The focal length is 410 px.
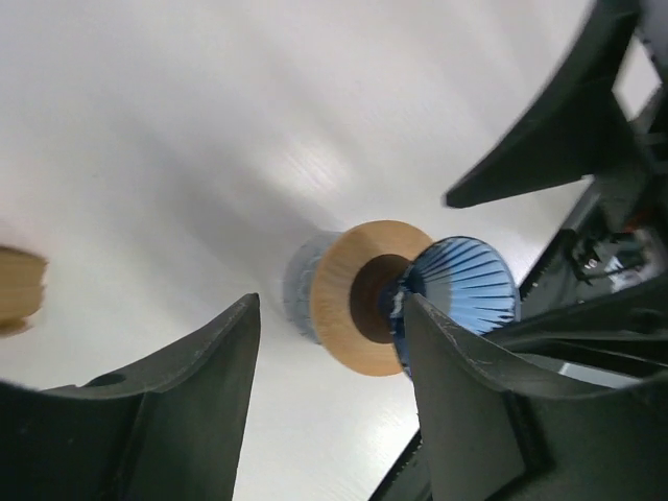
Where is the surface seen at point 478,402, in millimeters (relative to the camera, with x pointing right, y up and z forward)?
(25, -27, 73)

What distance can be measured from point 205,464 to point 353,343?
233 millimetres

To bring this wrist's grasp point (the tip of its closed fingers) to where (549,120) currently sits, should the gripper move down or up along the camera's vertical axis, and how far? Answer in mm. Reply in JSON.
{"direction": "up", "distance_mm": 81}

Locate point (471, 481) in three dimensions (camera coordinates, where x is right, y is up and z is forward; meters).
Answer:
(0.026, -0.045, 0.080)

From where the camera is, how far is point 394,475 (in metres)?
0.454

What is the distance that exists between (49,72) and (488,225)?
0.456 metres

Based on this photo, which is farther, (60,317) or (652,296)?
(60,317)

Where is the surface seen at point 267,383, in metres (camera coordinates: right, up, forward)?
(-0.067, -0.124, 0.389)

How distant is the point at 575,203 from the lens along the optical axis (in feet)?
1.824

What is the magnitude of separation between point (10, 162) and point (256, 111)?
194 millimetres

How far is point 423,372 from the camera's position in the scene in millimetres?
117

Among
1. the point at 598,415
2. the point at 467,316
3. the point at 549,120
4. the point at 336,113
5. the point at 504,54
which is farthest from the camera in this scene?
the point at 504,54

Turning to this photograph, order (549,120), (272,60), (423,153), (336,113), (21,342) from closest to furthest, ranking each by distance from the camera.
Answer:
1. (549,120)
2. (21,342)
3. (272,60)
4. (336,113)
5. (423,153)

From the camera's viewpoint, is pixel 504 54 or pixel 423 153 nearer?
pixel 423 153

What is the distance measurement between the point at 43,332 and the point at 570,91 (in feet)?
1.252

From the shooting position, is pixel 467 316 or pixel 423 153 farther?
pixel 423 153

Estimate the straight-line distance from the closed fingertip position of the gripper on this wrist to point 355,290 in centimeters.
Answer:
16.3

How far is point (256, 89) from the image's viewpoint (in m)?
0.371

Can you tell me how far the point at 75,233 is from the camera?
12.55 inches

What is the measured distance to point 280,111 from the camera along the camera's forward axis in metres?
0.381

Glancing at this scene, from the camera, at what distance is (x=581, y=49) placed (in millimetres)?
174

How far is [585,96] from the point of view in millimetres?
181

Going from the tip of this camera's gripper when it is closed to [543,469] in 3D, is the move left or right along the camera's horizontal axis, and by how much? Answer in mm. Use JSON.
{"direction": "right", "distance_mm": 31}

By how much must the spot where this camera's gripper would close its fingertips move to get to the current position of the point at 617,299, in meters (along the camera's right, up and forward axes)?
(0.110, 0.000, 0.007)

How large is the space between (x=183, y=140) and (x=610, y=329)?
331 millimetres

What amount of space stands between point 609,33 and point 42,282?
383 mm

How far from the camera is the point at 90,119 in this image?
0.319 meters
